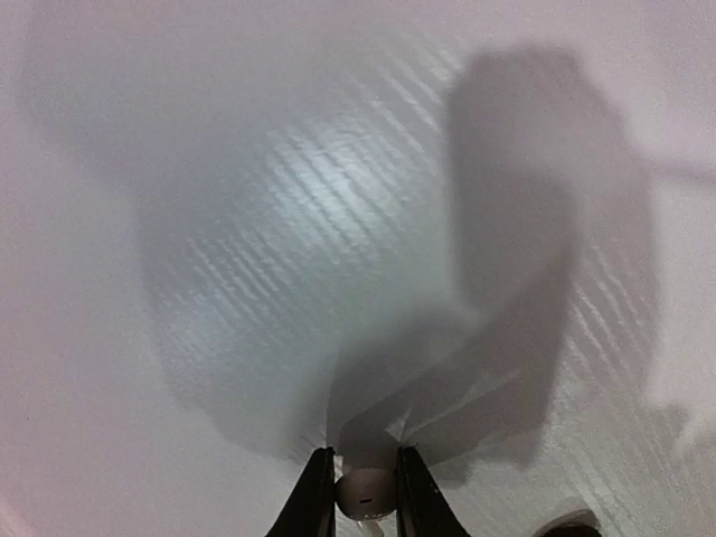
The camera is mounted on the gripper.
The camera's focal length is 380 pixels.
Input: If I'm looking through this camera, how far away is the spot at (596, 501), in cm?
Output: 8.8 centimeters
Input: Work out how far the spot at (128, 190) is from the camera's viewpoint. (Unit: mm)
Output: 91 millimeters
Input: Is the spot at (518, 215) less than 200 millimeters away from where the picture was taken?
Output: Yes
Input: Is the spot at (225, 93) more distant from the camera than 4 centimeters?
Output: Yes
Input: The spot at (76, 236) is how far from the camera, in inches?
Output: 3.9 inches
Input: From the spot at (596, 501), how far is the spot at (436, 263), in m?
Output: 0.095 meters
